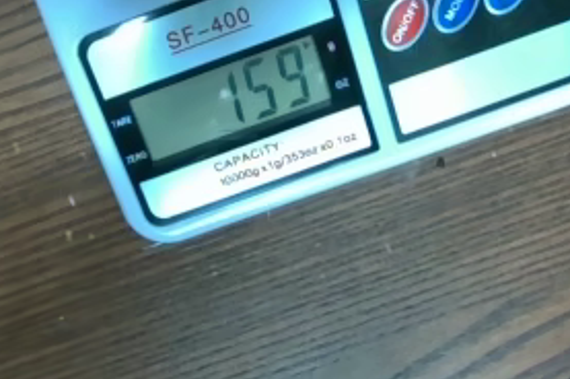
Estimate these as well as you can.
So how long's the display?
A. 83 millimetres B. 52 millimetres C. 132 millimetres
B
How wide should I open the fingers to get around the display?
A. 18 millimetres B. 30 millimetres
A
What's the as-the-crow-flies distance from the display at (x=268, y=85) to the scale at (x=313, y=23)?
20 millimetres
